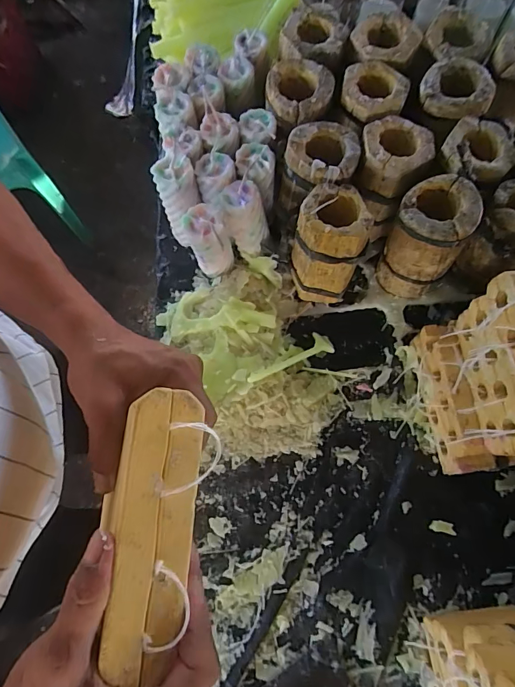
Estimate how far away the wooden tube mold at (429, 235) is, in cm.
56.1
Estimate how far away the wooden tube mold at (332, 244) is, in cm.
56.4
